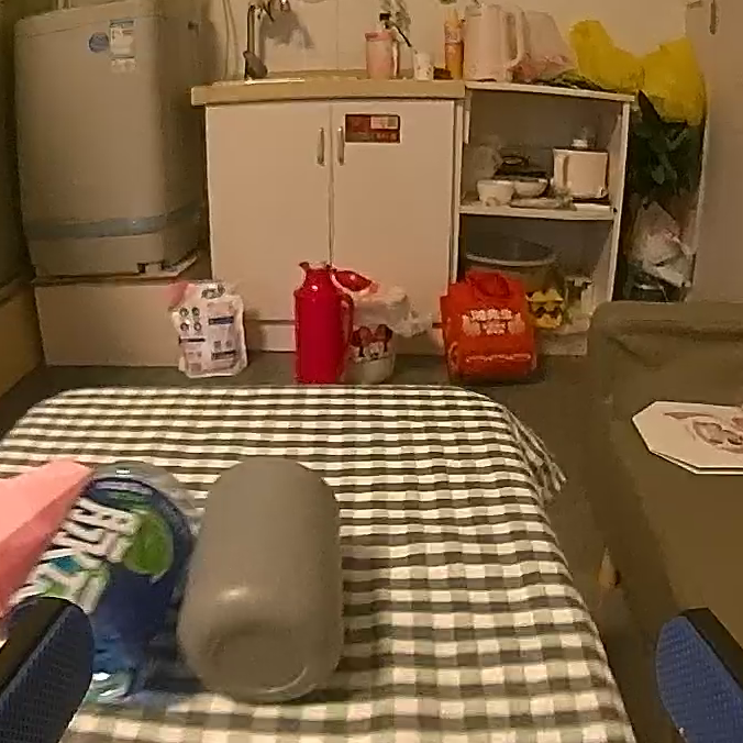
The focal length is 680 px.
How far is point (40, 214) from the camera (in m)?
1.78
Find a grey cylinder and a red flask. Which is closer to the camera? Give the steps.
Grey cylinder: at (259, 622), depth ≈ 25.3 cm
Red flask: at (321, 305), depth ≈ 159.4 cm
Compare the depths: 25.3 < 159.4
Closer: grey cylinder
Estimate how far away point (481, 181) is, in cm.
195.8
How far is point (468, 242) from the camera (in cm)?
205.1
